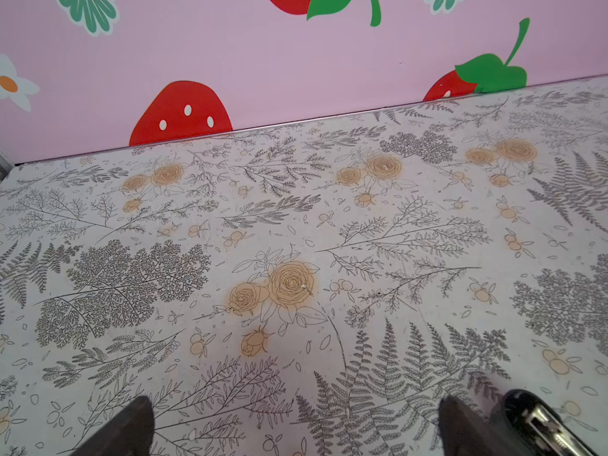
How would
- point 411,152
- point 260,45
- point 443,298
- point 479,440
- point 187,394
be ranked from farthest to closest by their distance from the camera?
point 260,45
point 411,152
point 443,298
point 187,394
point 479,440

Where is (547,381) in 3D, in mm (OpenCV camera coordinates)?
(161, 95, 191)

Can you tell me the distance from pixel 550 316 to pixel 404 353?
0.113 m

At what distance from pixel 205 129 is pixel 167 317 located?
0.291m

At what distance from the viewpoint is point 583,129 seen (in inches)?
13.75

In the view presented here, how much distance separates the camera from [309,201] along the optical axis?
31.6 cm

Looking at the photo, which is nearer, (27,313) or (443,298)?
(443,298)

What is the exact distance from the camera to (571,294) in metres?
0.227

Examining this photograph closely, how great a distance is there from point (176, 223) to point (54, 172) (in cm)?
22.6

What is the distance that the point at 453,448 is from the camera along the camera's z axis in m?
0.085

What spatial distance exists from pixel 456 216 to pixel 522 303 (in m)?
0.090

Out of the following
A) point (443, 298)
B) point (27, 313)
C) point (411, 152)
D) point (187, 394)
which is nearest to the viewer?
point (187, 394)

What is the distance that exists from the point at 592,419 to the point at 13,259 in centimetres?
50.6

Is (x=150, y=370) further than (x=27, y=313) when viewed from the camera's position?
No

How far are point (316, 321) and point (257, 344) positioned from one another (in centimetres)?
4.9

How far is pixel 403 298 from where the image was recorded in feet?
0.773

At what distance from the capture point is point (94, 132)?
16.73 inches

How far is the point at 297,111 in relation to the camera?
438 millimetres

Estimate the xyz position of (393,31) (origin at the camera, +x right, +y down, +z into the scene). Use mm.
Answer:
(112, -232, 386)

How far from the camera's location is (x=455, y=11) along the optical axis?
0.379 meters

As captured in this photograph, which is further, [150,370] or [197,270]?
[197,270]

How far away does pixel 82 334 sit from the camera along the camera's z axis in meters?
0.239

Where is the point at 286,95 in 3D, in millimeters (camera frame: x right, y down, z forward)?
(-26, -174, 424)
